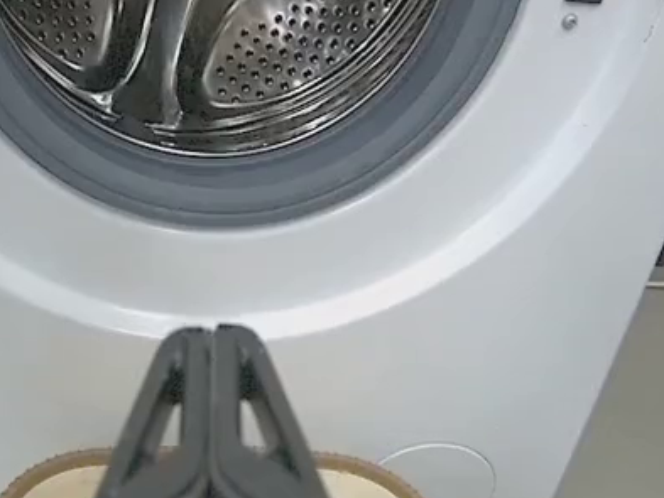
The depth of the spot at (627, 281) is 58 centimetres.
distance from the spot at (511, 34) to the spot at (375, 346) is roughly 22 centimetres
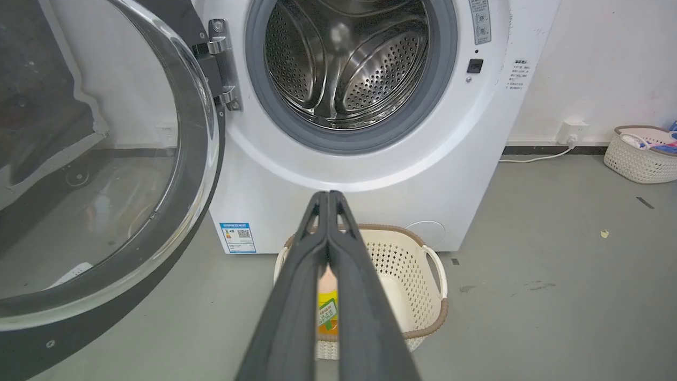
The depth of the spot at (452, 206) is 59 centimetres.
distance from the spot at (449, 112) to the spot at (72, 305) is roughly 56 centimetres
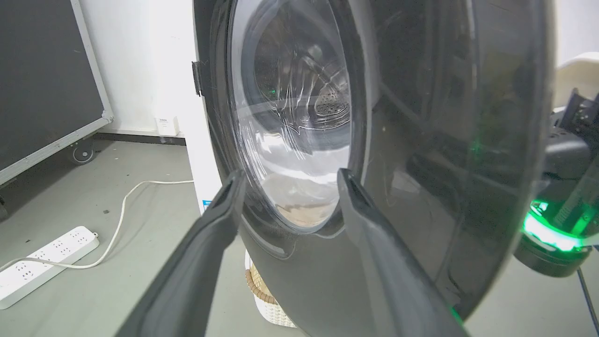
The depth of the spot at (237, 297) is 55 centimetres.
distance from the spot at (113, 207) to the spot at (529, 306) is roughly 130 centimetres
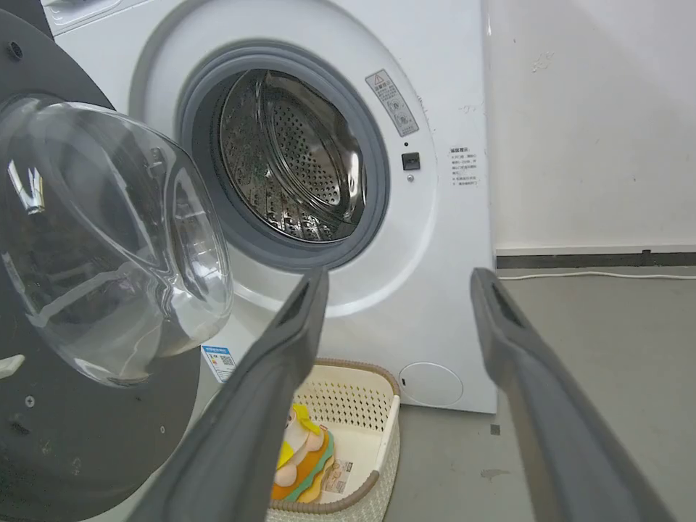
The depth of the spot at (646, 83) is 70 centimetres.
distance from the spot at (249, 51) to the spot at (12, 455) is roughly 46 centimetres
